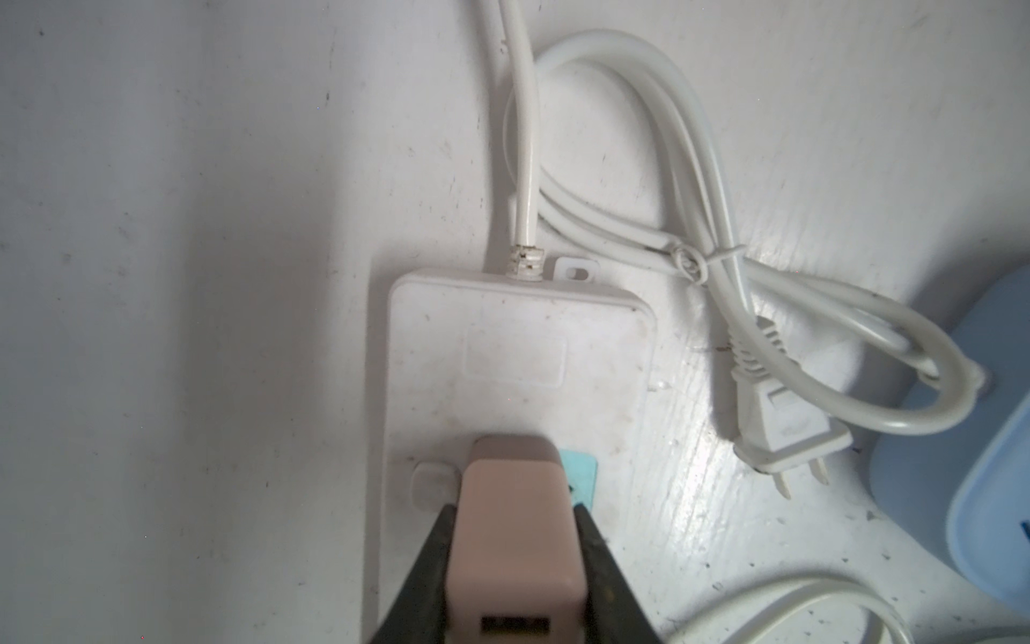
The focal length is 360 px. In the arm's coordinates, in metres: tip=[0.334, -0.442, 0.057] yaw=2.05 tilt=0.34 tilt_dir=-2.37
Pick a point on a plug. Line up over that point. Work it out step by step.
Plug: at (788, 432)
Where the gripper would land: (509, 523)
Gap right in the picture ≈ 0.087 m
Gap up in the picture ≈ 0.013 m
Picture right, in the arm's axes = (cos(yaw), sin(yaw)) = (cos(2.05), sin(2.05)) = (-0.461, 0.887)
Picture up, in the arm's axes = (-sin(yaw), cos(yaw)) = (-0.887, -0.461)
Move = gap right × picture right + gap up × picture up = 0.087 × (-0.461, 0.887) + 0.013 × (-0.887, -0.461) = (-0.052, 0.071) m
Target = tip + move = (0.334, -0.442) + (-0.052, 0.071) = (0.282, -0.371) m
Distance to move = √((-0.052)² + 0.071²) = 0.088 m
Lined up before the move (within 0.02 m)? 0.088 ≥ 0.02, so no
